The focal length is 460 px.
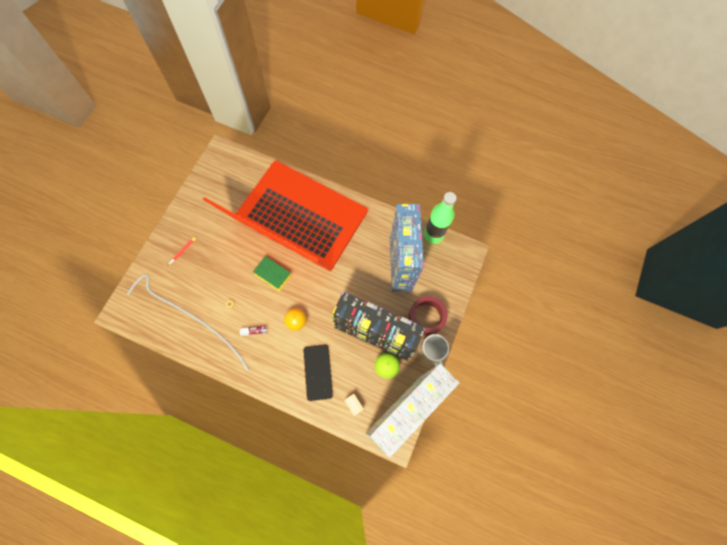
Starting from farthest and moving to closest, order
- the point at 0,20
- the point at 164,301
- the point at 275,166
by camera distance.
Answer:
the point at 0,20
the point at 275,166
the point at 164,301

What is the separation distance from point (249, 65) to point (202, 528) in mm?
1996

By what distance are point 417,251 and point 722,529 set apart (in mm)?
2044

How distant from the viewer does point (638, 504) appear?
2.01 metres

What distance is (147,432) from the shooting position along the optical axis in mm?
1500

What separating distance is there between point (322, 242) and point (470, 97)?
179.0 cm

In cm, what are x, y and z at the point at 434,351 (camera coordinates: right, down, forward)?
(19.4, 21.6, 124.8)

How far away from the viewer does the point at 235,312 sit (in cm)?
127.0

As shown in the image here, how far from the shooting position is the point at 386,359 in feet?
3.88

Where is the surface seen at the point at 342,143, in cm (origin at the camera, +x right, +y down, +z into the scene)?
(-11.8, -71.8, 254.6)

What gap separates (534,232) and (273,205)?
1.57 m

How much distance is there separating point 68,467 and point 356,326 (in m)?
0.64

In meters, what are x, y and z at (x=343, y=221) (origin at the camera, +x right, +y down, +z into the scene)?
(-0.060, -0.151, 1.353)

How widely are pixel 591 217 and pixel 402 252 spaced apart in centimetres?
176.4

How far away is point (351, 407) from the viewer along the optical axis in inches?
45.67

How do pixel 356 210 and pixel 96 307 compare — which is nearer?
pixel 356 210

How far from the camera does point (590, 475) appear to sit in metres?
2.04

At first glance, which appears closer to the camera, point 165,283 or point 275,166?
point 165,283

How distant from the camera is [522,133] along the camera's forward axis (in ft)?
8.53

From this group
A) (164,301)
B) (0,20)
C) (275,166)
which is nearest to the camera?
(164,301)

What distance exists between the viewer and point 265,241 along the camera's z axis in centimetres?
133.9

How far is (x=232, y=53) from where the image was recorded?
2018 mm
